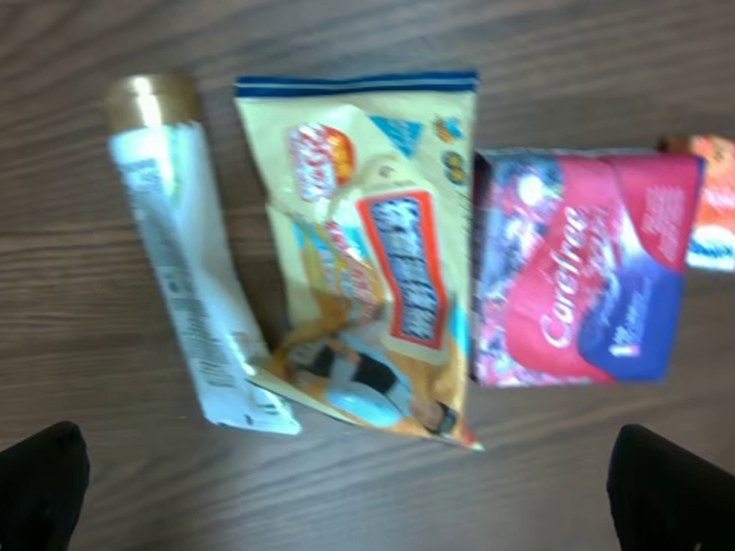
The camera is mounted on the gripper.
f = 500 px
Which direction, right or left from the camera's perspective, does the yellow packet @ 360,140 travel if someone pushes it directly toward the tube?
left
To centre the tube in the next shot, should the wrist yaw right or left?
left
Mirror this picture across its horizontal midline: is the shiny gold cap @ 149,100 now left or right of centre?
left
